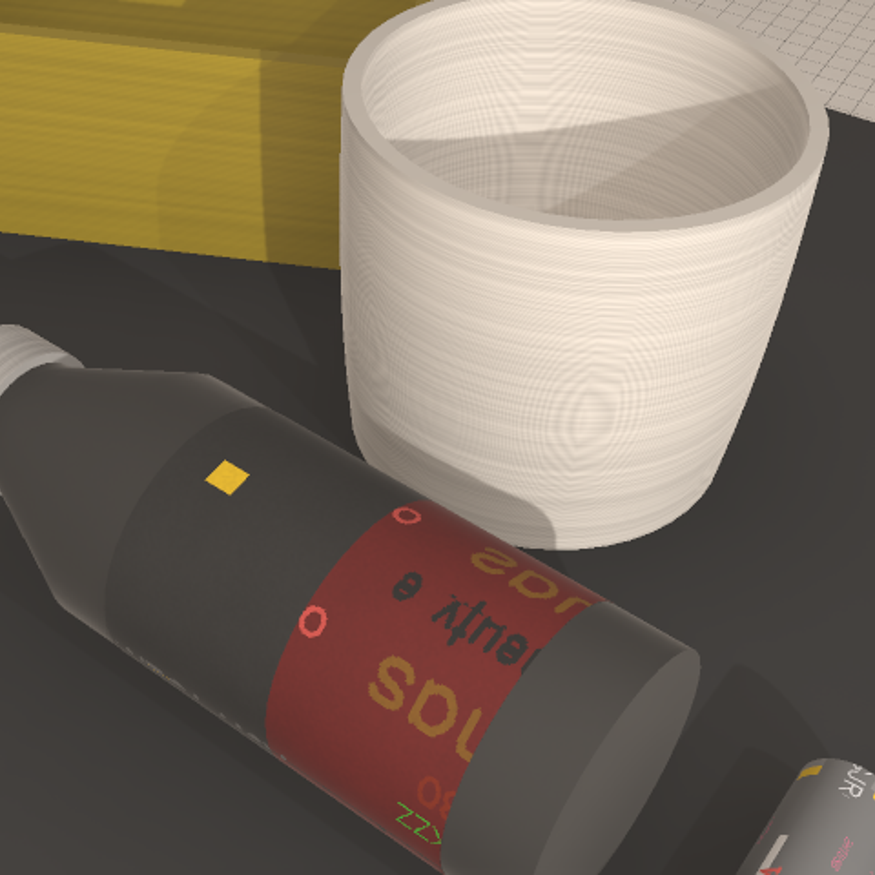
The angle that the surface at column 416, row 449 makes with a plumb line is 5 deg.
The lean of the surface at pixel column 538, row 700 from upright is 67 deg.
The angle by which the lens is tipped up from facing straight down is 48 deg.
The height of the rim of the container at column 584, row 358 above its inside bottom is 0.076 m.
